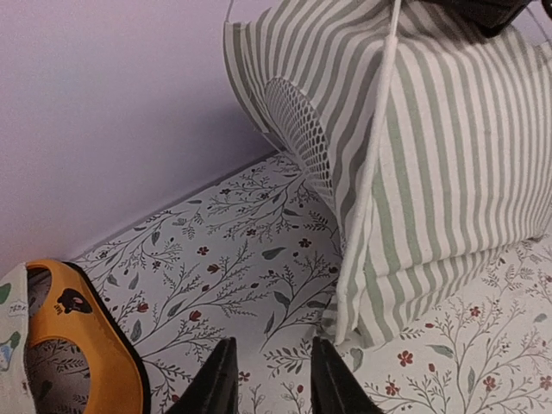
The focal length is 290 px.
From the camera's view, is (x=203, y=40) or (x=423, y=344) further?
(x=203, y=40)

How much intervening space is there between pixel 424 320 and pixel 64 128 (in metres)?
0.543

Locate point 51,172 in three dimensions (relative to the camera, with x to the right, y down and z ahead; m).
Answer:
(-0.347, -0.049, 0.368)

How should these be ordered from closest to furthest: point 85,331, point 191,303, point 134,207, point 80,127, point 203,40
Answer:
point 85,331 < point 191,303 < point 80,127 < point 203,40 < point 134,207

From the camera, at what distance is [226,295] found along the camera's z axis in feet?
1.107

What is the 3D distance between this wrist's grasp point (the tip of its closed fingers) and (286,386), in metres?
0.189

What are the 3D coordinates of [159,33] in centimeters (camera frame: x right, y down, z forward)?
(-18.2, -27.3, 39.5)

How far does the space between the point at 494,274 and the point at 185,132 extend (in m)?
0.533

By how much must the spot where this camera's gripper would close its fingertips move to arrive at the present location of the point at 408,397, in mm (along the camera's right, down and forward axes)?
(123, 126, 116)

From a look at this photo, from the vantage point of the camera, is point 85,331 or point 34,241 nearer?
point 85,331

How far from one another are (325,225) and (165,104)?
1.071 ft

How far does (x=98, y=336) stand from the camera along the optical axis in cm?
26.5

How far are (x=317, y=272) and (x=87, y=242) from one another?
0.400 metres

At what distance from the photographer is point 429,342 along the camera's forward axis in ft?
0.819

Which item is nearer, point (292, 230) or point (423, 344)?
point (423, 344)

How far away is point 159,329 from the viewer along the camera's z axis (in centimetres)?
30.3

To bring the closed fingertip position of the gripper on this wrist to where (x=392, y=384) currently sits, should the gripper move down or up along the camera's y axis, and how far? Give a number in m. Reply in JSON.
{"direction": "down", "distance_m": 0.117}

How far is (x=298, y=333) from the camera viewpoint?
11.26 inches

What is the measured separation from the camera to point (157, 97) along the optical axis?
44.1 cm

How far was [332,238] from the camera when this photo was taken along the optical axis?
1.293 ft

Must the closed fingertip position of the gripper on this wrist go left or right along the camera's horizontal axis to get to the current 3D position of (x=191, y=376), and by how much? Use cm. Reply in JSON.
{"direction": "left", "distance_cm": 8.4}

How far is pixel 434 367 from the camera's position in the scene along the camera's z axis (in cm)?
22.6

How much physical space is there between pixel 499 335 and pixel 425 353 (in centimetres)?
9.4

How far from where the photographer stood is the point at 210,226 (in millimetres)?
447

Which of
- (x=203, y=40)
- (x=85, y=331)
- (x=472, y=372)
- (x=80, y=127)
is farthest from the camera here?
(x=203, y=40)

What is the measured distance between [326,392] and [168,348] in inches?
10.38

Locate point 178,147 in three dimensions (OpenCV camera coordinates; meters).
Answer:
(-0.172, -0.099, 0.505)
